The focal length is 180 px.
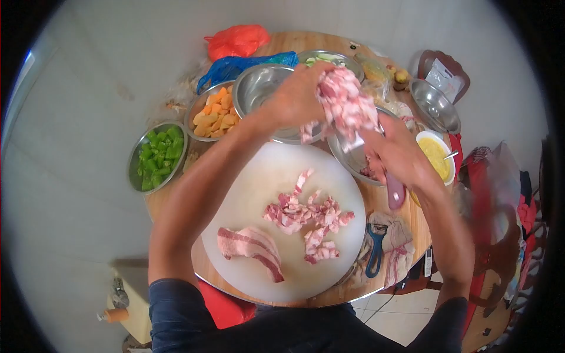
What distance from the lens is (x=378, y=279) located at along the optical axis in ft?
1.218

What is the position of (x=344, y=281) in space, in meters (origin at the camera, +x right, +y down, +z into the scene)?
(0.168, 0.250, 0.375)

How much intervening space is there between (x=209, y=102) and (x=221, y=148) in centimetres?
47.6

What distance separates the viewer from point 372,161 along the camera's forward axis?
24.0 centimetres

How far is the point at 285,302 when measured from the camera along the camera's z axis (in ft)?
1.248

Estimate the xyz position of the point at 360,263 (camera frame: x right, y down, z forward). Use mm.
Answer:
(214, 213, 393)

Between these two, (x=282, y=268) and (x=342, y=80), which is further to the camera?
(x=282, y=268)

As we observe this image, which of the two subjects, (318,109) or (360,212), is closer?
(318,109)

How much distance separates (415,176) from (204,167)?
0.262 meters

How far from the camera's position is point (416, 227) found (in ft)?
1.330

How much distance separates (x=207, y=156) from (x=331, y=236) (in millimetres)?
327

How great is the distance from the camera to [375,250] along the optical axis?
38.7 cm

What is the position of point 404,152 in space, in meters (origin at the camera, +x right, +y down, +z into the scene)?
(0.157, -0.035, 0.180)

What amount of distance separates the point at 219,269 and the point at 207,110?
52.1 cm

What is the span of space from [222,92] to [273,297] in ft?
2.156

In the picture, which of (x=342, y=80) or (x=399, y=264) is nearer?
(x=342, y=80)

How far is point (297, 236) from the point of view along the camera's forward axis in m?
0.407

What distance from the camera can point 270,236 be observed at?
39.1 centimetres

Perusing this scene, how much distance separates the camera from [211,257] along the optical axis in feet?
1.341

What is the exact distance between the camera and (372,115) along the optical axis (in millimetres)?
220

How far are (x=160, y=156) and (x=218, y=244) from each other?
1.104 ft
